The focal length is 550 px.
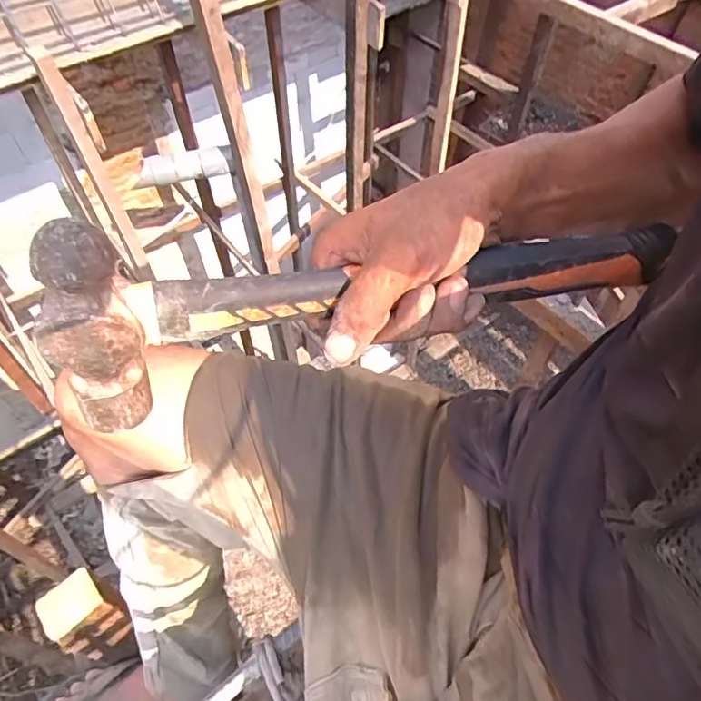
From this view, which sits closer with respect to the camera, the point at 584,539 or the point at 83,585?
the point at 584,539

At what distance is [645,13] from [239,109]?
147.1 centimetres

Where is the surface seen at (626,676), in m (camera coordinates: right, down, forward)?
(0.120, 0.142, 0.239)

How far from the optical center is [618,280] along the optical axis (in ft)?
1.114

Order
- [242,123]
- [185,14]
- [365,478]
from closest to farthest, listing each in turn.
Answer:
[365,478]
[185,14]
[242,123]

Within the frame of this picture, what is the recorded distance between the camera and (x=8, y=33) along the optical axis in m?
1.582

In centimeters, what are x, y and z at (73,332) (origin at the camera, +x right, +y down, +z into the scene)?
(-12.4, -0.8, 24.6)

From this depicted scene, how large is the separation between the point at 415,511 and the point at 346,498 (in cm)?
5.1

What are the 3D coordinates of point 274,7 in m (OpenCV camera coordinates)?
(-0.312, -1.410, 2.260)

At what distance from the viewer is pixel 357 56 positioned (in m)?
2.107

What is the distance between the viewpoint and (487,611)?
0.328 meters

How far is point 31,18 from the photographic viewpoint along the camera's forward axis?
1.601 meters

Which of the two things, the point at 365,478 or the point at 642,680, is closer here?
the point at 642,680

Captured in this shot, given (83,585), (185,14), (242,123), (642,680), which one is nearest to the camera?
(642,680)

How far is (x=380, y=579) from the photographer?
366mm

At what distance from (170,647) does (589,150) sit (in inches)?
25.41

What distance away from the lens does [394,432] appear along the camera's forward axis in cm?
43.2

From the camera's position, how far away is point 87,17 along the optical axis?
1724 mm

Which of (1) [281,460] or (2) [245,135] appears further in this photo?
(2) [245,135]

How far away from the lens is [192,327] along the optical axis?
0.892 feet

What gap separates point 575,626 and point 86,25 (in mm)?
2082

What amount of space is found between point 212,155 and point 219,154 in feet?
0.095

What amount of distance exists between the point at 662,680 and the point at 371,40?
2258 millimetres
